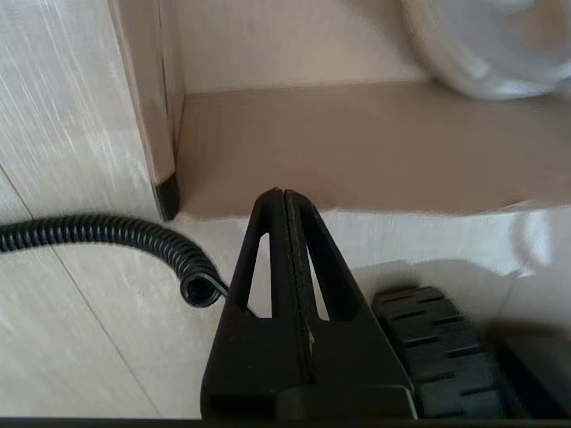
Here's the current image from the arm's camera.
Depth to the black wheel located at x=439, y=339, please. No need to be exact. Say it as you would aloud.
Thirty-two centimetres
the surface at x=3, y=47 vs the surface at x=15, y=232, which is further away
The surface at x=15, y=232
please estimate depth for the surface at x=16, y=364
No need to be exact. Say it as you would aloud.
Thirty-eight centimetres
